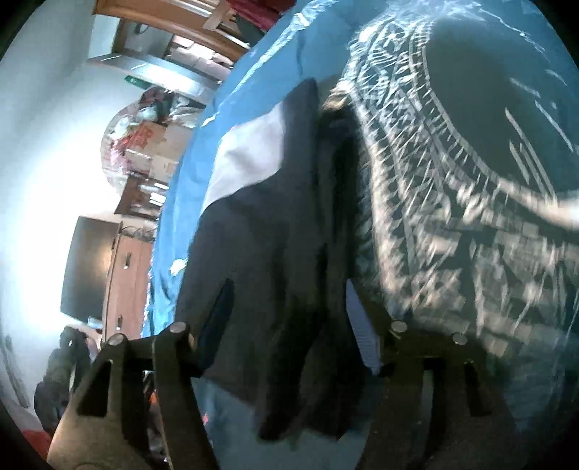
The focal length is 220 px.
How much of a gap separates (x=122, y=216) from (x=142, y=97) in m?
1.355

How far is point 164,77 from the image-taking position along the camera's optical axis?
5.764 feet

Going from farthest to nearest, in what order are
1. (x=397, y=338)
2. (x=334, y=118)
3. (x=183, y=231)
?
(x=183, y=231) > (x=334, y=118) > (x=397, y=338)

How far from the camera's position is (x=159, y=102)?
1799mm

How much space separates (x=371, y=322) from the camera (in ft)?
0.230

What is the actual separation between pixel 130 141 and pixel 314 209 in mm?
2102

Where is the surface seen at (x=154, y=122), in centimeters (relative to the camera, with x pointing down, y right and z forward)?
(-105.6, -129.5, 171.2)

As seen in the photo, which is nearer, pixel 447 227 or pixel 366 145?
pixel 447 227

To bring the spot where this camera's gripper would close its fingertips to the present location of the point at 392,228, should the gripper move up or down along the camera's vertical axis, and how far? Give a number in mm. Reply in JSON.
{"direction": "up", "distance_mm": 37}

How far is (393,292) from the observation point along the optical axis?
8.0 cm

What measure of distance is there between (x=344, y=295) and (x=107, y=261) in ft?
6.252

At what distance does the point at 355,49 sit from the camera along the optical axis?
0.432 ft

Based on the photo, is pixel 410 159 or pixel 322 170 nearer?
pixel 410 159

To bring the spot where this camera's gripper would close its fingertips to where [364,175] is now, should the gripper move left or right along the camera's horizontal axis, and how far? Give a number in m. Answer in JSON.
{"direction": "right", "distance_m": 0.040}

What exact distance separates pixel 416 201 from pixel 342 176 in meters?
0.049

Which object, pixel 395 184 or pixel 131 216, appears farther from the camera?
pixel 131 216

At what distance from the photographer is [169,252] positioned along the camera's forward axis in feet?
1.726

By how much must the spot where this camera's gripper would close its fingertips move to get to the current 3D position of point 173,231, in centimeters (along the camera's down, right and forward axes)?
(-3.1, -30.0, 40.8)

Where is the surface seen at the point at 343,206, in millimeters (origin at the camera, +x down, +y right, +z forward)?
(-12, 30, 113)

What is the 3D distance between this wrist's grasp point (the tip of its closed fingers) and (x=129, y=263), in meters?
1.644

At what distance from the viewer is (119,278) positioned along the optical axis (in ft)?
3.985

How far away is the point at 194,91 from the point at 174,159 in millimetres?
1019

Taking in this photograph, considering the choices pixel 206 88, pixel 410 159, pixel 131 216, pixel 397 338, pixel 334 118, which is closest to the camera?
pixel 397 338

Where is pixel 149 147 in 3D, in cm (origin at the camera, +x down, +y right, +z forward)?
(-71.1, -117.9, 156.5)

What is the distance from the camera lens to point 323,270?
0.107 metres

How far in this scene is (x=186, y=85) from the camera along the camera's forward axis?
191.6 centimetres

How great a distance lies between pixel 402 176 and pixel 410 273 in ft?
0.140
